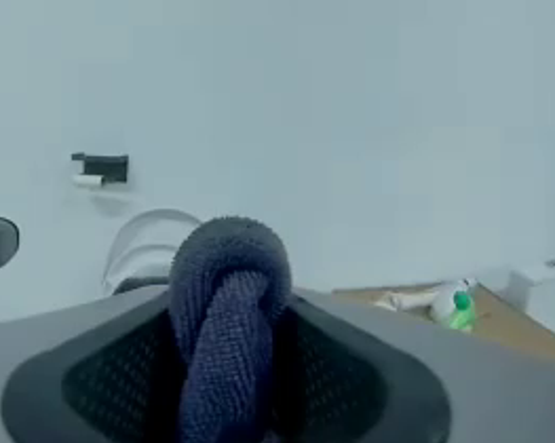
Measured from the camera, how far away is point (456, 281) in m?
1.165

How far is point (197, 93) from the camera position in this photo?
934mm

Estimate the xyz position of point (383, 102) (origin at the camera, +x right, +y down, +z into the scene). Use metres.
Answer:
(0.361, -0.378, 0.995)

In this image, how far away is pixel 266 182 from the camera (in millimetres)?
1029

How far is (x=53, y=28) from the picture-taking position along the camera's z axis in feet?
2.682

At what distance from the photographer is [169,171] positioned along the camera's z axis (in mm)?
994

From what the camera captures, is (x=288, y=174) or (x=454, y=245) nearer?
(x=288, y=174)

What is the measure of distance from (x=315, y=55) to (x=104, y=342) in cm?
104.2

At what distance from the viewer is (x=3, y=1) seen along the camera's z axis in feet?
2.477

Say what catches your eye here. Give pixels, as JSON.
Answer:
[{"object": "dark blue cloth", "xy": [226, 304]}]

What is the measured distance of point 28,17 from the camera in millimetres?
792

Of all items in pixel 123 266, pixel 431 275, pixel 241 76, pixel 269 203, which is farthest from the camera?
pixel 431 275

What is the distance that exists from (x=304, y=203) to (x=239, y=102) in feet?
1.289

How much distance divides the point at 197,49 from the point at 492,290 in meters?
1.426

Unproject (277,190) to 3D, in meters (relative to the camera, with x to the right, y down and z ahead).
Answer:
(0.001, -0.097, 1.040)

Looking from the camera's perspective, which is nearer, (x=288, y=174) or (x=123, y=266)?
(x=123, y=266)

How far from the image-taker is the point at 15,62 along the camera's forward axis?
834mm

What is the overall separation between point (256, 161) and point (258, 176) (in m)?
0.048
